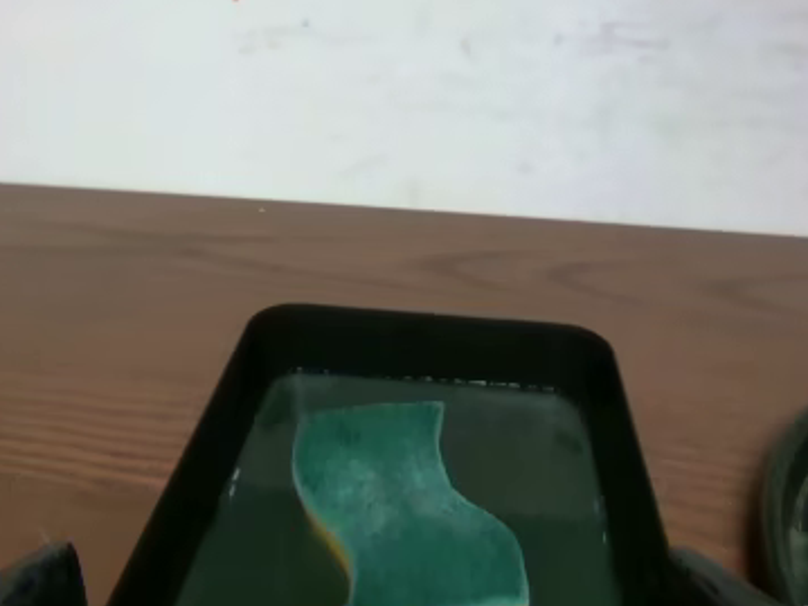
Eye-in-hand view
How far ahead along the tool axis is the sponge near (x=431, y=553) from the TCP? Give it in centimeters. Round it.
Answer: 13
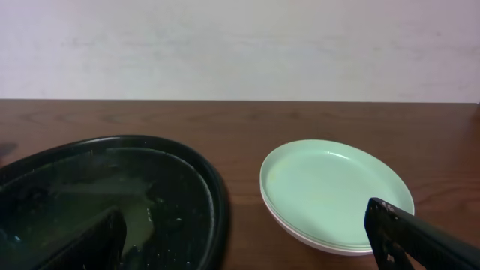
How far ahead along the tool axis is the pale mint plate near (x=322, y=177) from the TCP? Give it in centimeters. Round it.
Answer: 22
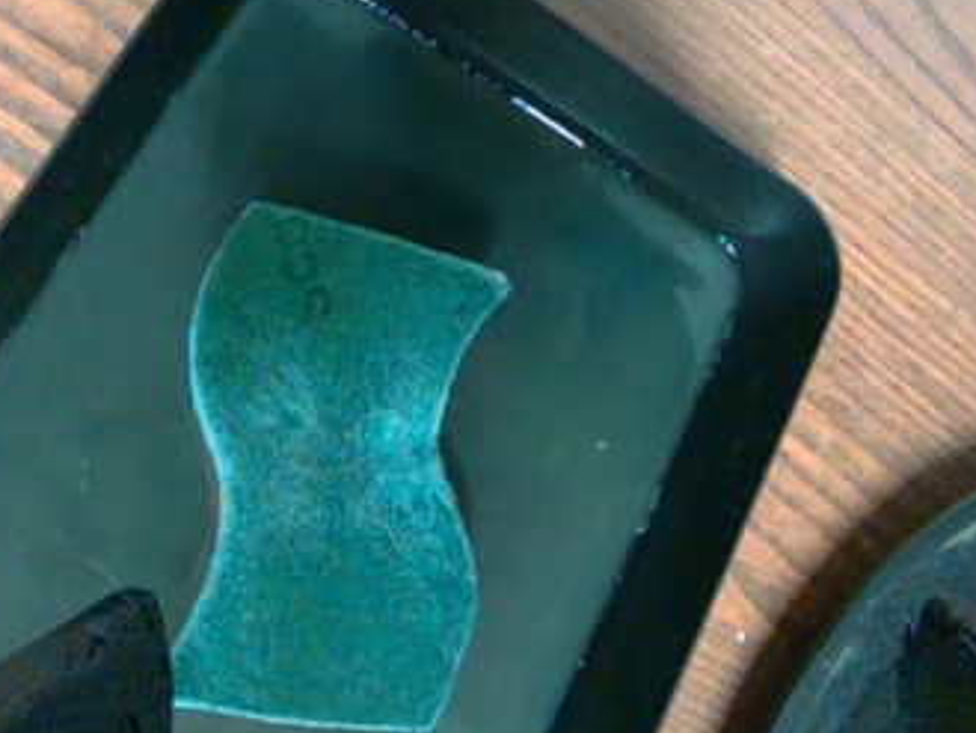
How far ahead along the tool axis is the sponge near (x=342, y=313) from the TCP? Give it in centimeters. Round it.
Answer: 13
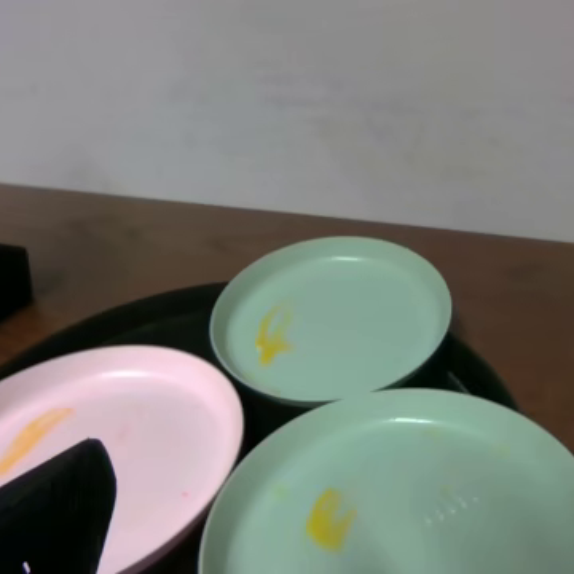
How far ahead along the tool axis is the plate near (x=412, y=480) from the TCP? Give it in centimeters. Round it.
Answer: 14
